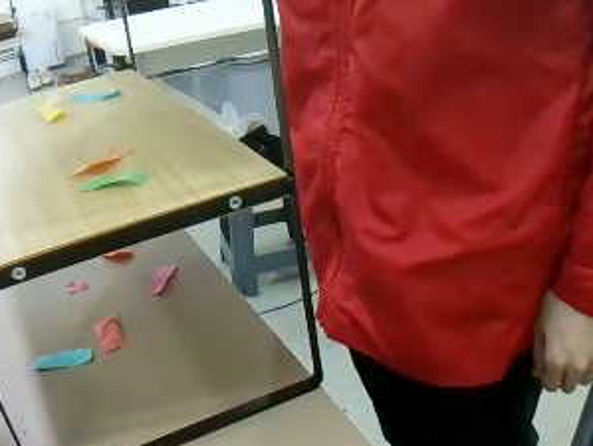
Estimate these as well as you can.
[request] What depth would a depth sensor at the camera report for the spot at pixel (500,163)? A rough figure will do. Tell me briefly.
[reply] Roughly 51 cm from the viewpoint.
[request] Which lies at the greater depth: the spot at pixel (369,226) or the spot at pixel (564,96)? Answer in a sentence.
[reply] The spot at pixel (369,226) is more distant.
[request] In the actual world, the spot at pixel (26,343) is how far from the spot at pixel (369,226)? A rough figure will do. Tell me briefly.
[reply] Around 31 cm, point to point.
